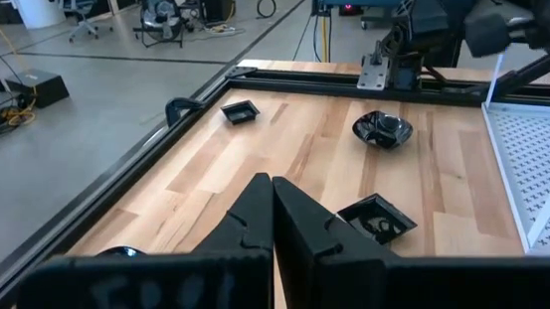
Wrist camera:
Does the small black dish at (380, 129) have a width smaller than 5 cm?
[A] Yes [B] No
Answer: B
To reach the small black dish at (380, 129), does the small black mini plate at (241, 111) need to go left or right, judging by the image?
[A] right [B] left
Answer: A
